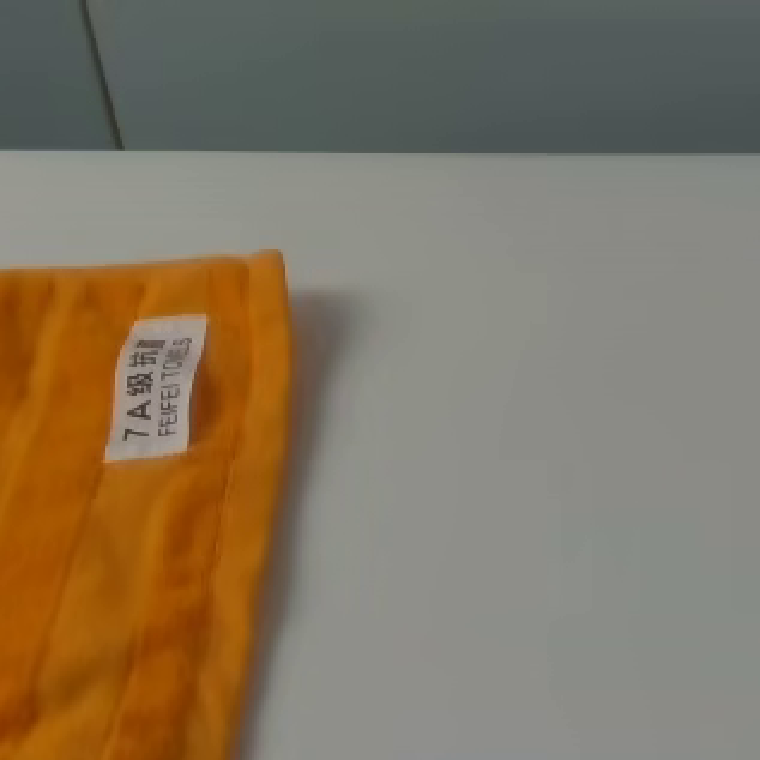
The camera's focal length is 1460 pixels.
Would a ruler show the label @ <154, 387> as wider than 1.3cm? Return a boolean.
True
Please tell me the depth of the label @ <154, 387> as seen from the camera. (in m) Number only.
0.511
